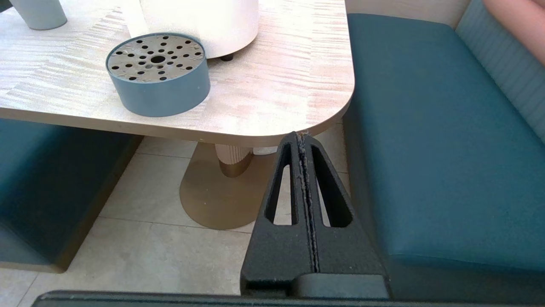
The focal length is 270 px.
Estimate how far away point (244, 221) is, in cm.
96.9
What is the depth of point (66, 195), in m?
0.788
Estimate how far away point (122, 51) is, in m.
0.344
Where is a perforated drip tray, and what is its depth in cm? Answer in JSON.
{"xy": [156, 58], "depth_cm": 34.5}
